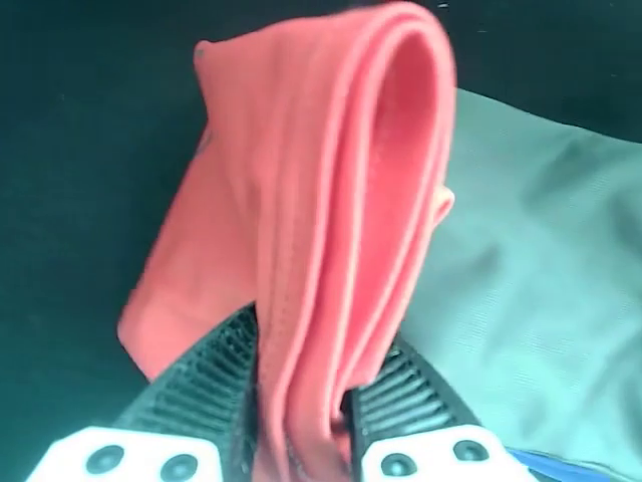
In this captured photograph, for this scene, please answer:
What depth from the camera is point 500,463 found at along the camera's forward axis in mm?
75

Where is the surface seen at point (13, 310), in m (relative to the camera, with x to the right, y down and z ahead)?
(-0.156, 0.034, 0.222)

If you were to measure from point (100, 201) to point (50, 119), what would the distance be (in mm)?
48

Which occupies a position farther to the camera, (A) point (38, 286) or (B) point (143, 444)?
(A) point (38, 286)

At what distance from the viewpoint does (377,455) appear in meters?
0.07

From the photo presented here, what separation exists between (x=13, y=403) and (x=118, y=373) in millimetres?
51

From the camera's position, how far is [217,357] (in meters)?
0.10

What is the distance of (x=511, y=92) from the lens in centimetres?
26.1

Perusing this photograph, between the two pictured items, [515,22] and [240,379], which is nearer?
[240,379]

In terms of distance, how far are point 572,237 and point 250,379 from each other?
0.561ft

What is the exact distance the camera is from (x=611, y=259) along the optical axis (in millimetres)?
206

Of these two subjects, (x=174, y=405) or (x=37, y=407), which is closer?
(x=174, y=405)

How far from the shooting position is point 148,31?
0.24 metres

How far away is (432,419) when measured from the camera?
86 millimetres

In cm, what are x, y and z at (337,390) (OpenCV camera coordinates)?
(0.1, 3.1, 9.5)

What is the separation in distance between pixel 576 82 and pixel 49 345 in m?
0.32

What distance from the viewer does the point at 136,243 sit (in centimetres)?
23.1

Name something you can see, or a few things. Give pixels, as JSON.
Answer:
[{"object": "grey shirt", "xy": [531, 290]}, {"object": "folded red shirt", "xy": [330, 181]}]
